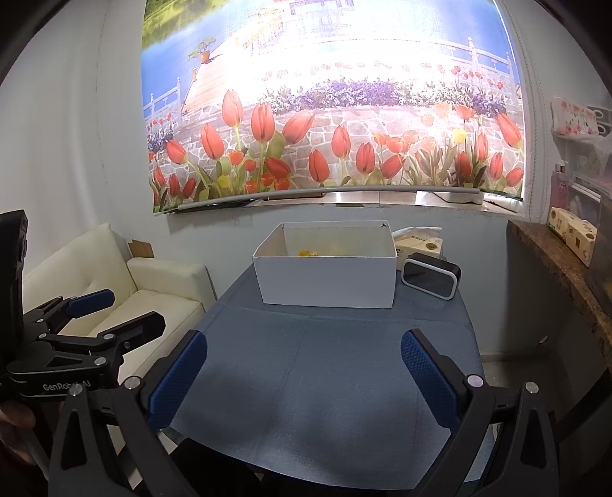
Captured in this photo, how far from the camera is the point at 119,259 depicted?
1.07 meters

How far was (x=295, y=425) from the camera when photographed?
271 mm

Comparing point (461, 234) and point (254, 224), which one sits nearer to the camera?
point (461, 234)

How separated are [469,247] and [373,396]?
0.63 meters

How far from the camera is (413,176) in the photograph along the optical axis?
24.68 inches

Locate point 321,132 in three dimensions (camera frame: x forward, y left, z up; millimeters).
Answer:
(617, -60, 392)

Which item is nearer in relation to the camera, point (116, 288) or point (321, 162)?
point (321, 162)

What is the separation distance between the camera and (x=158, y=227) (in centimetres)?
104.0

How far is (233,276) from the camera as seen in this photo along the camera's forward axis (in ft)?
3.36

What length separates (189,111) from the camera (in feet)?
2.12

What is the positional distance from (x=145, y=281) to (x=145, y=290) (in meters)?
0.05

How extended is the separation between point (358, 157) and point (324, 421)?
0.66 metres

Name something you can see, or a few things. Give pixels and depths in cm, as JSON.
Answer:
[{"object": "small black clock", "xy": [430, 279], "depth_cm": 46.3}, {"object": "tissue pack", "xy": [419, 241], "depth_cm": 53.4}]

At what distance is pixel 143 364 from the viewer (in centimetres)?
69.0

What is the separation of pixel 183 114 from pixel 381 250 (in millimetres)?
835

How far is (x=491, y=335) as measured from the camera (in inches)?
30.08

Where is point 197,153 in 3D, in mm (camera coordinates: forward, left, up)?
(722, 376, 403)
